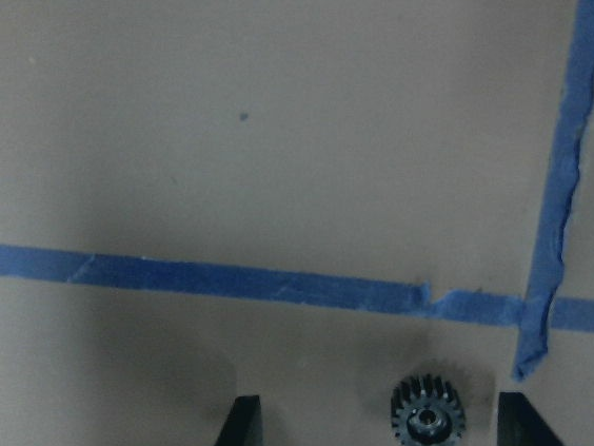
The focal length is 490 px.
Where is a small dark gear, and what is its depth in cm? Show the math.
Position in the image: (427, 410)
Opposite edges: (392, 417), (463, 411)
Apparent size = sqrt((463 - 392)^2 + (417 - 411)^2) = 71 px
Real size ≈ 2.1 cm
Depth = focal length * real size / apparent size = 490 * 2.1 / 71 = 14.5 cm
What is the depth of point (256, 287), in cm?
15.0
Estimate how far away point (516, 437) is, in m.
0.132
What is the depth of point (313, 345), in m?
0.153
